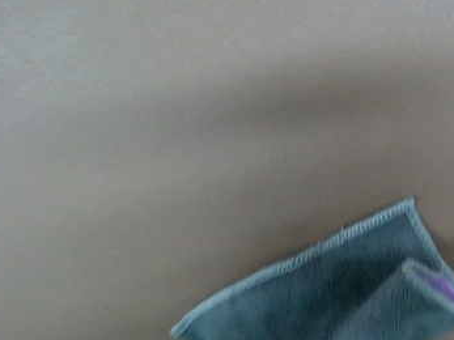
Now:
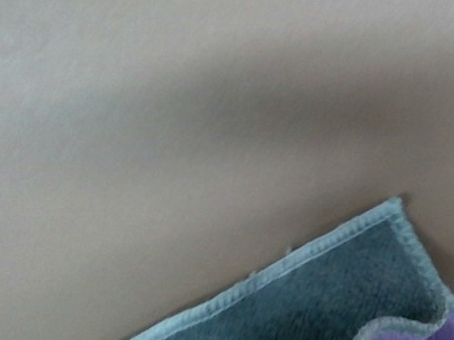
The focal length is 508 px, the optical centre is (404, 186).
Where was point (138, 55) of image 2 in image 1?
[261, 106]
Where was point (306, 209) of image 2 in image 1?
[355, 202]
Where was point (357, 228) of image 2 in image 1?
[387, 216]
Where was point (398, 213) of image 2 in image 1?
[411, 208]
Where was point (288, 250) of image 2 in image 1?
[342, 228]
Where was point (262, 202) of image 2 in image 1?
[328, 196]
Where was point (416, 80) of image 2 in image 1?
[426, 127]
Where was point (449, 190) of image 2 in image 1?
[443, 193]
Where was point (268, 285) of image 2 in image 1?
[330, 250]
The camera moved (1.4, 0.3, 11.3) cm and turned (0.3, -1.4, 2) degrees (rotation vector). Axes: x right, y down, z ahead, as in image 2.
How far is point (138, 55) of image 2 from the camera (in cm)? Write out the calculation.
Same point in image 1: (261, 106)
Lens distortion: small
With the camera's turn undone = (261, 106) rotated by (-0.3, 1.4, -2) degrees = (272, 114)
Disparity in x = 272 - 138 = 134 px
Pixels from centre = 272 - 404 = -132 px
Depth = (focal length × move right - pixels from centre × move ahead) / disparity = (508 × 1.4 - (-132) × 11.3) / 134 = (711.2 - (-1491.6)) / 134 = 2202.8 / 134 = 16.4 cm
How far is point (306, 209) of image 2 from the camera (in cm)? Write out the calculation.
Same point in image 1: (355, 202)
Lens distortion: small
With the camera's turn undone = (355, 202) rotated by (-0.3, 1.4, -2) degrees = (368, 206)
Disparity in x = 368 - 306 = 62 px
Pixels from centre = 368 - 404 = -36 px
Depth = (focal length × move right - pixels from centre × move ahead) / disparity = (508 × 1.4 - (-36) × 11.3) / 62 = (711.2 - (-406.8)) / 62 = 1118 / 62 = 18.0 cm
